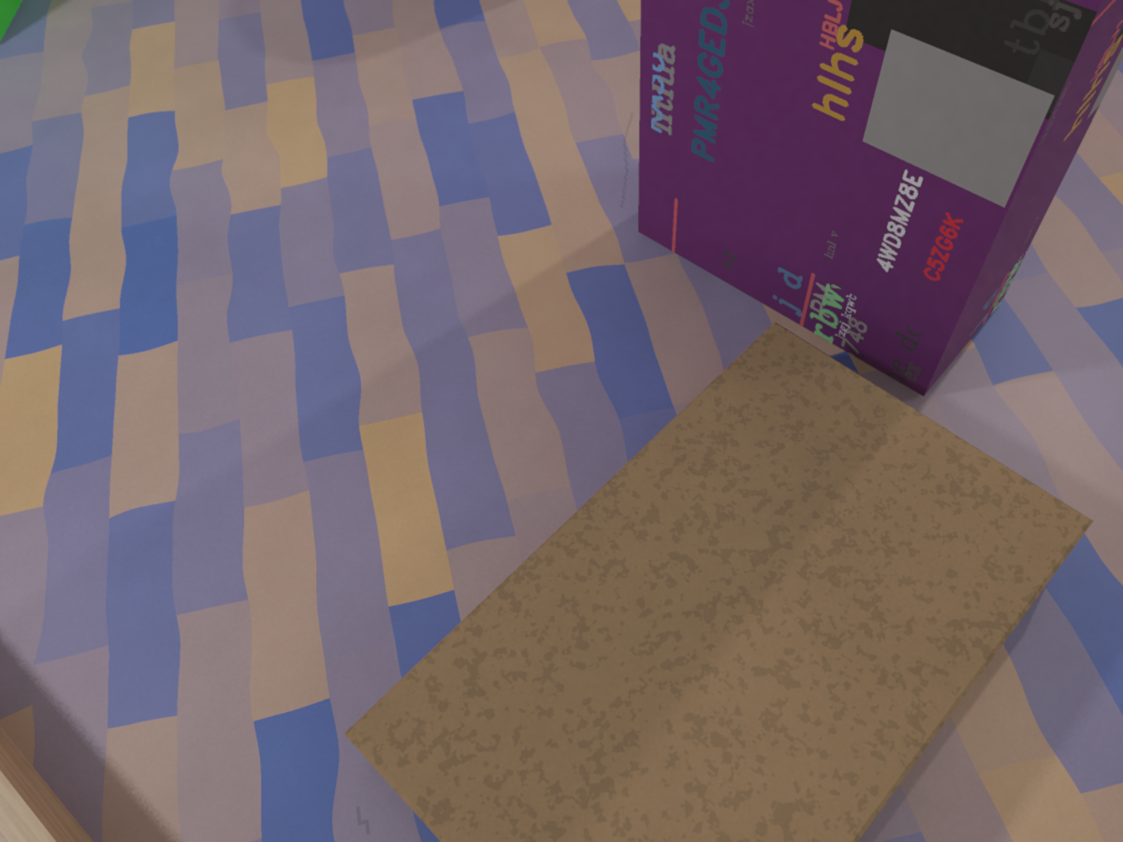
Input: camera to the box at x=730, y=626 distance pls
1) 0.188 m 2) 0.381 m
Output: 1
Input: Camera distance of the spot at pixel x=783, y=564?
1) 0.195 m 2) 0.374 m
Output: 1
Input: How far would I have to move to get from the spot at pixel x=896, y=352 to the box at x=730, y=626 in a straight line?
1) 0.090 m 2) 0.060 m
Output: 1
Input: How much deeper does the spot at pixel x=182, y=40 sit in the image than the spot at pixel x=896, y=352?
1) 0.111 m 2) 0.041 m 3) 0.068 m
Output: 1
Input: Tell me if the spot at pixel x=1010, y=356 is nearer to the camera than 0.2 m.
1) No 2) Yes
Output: 1
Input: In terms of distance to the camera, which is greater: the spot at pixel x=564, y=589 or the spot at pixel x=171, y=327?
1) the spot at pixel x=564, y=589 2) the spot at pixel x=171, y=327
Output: 2
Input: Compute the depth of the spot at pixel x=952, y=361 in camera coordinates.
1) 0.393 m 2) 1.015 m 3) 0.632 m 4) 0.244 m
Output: 4
